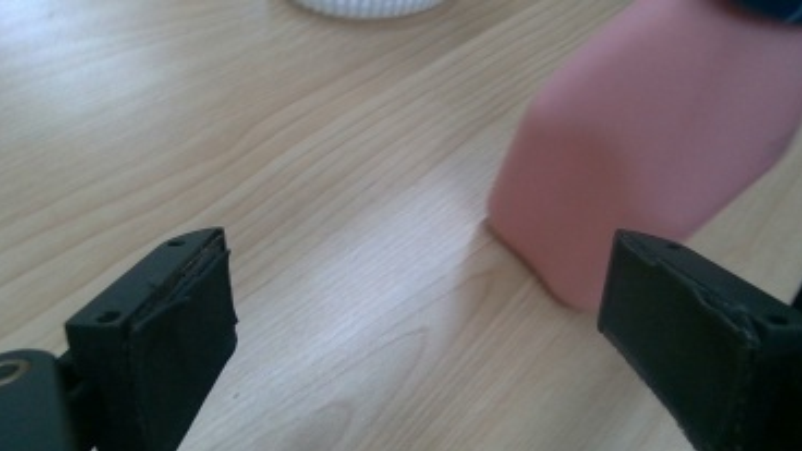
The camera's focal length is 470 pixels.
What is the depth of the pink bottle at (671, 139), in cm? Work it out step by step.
True size ≈ 6.2 cm
Edges: (585, 47), (729, 202)
Size in pixels = √((729 - 585)² + (202 - 47)²) = 212 px
Distance = focal length · true size / size in pixels = 470 · 6.2 / 212 = 13.7 cm
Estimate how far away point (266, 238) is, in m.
0.193
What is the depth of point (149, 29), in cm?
25.3
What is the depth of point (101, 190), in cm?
19.5
